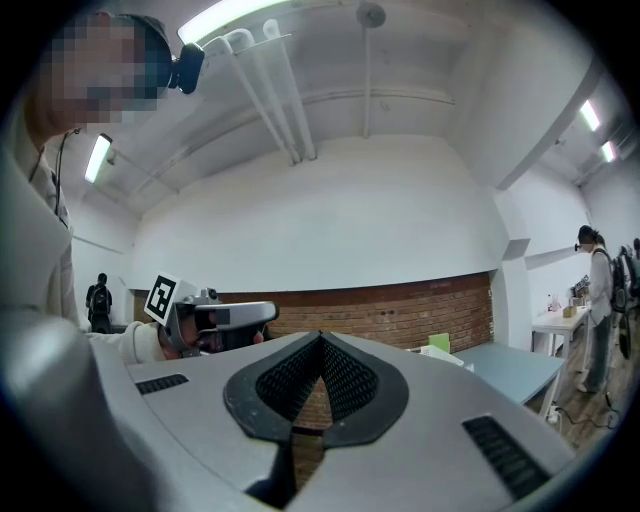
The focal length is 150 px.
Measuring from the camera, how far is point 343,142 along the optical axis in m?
1.471

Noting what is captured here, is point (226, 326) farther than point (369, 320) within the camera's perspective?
No

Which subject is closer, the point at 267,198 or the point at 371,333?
the point at 371,333

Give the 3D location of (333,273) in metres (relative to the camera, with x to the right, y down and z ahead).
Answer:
(0.094, 0.121, 1.124)

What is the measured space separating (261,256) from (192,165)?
1.805 metres

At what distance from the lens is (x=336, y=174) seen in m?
1.354

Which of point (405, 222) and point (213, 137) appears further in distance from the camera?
point (213, 137)

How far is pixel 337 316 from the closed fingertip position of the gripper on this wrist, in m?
1.163

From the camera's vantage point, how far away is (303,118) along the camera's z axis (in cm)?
102.6

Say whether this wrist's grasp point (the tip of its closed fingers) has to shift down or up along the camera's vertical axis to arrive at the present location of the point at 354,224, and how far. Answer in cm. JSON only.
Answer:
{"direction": "up", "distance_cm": 31.8}

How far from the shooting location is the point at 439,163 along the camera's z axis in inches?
48.40

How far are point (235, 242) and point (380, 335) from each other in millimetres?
1530

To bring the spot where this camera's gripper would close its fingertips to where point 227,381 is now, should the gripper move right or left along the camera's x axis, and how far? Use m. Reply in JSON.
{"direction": "left", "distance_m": 0.032}

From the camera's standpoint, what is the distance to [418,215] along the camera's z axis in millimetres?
1128

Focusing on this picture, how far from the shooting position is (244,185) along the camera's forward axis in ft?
5.004

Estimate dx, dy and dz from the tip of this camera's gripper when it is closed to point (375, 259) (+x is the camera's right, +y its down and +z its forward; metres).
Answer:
(0.416, -0.036, 0.993)

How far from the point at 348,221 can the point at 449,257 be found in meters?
0.885

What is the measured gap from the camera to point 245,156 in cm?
160.1

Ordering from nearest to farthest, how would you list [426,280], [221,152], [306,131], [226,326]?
[226,326], [426,280], [306,131], [221,152]

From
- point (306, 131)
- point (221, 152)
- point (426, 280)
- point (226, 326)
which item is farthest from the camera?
point (221, 152)

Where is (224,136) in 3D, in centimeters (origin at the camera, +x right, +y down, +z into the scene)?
(-111.2, -139.6, 129.3)

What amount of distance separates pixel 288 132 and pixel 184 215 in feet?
5.737

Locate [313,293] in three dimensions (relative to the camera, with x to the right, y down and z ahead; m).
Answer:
(-0.062, 0.304, 1.250)

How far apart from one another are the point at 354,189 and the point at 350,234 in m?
0.447

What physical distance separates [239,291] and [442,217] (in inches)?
74.39

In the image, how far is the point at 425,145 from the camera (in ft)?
4.329

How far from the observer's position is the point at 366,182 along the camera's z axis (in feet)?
4.204
